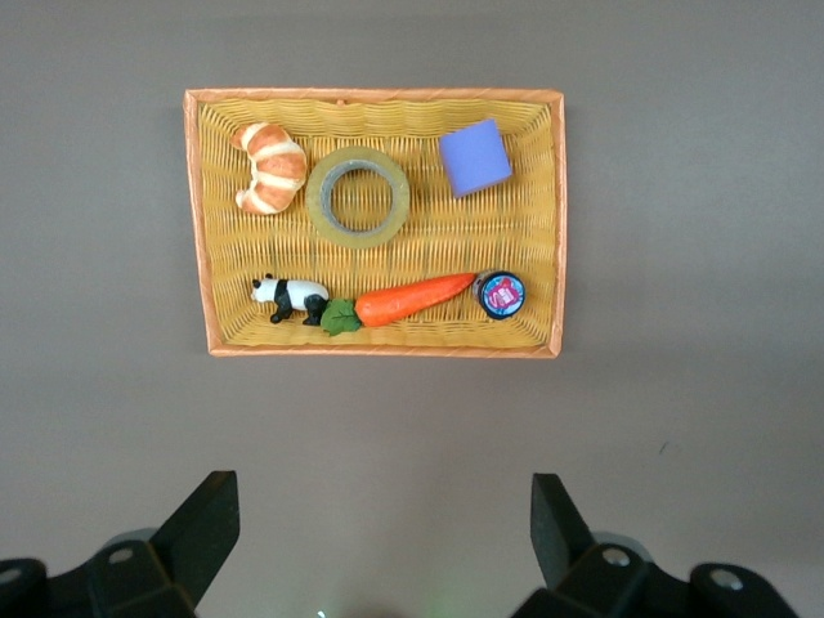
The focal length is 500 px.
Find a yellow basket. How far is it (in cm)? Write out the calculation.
Pixel: (507, 225)
Opposite edges: (193, 223), (565, 223)
Size in pixels = 565 - 193 = 372 px
True size ~ 39.9 cm
Depth = focal length * true size / size in pixels = 500 * 39.9 / 372 = 53.6 cm
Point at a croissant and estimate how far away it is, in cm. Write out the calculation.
Pixel: (278, 160)
Opposite edges: (266, 123), (274, 213)
Size in pixels = sqrt((274 - 266)**2 + (213 - 123)**2) = 90 px
True size ~ 9.6 cm
Depth = focal length * true size / size in pixels = 500 * 9.6 / 90 = 53.3 cm
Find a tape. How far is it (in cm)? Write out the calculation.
Pixel: (355, 157)
Opposite edges: (305, 197), (408, 197)
Size in pixels = 408 - 305 = 103 px
True size ~ 11.3 cm
Depth = focal length * true size / size in pixels = 500 * 11.3 / 103 = 54.9 cm
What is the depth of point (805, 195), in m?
0.59
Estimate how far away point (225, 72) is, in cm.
57.0
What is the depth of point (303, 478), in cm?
65.0
